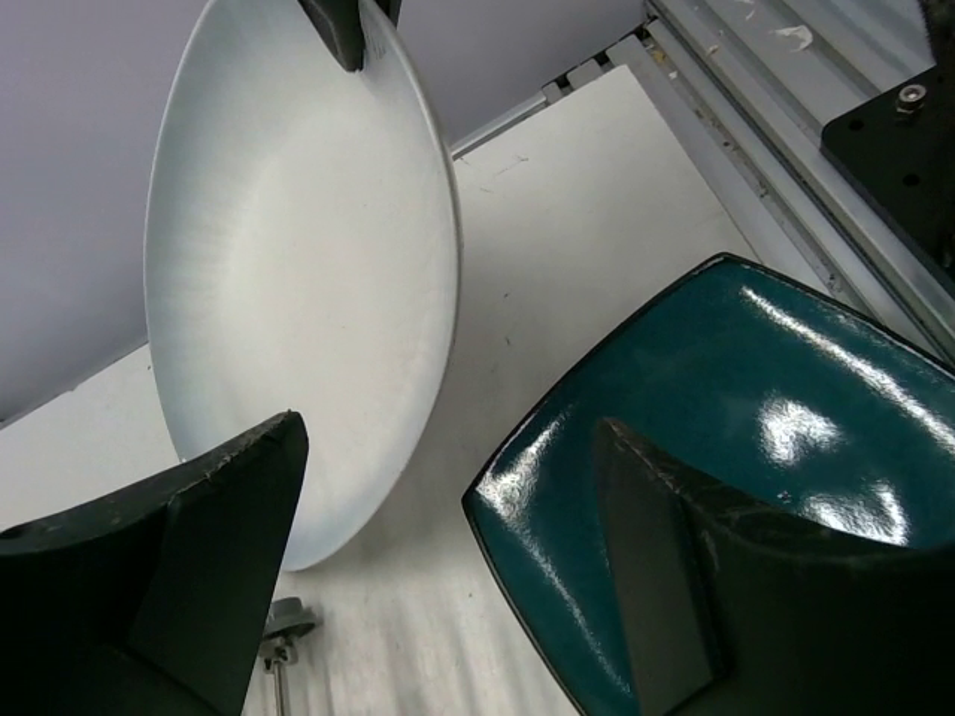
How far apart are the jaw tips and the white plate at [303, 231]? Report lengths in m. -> 0.140
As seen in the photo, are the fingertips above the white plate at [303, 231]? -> no
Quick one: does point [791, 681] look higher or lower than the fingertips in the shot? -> lower
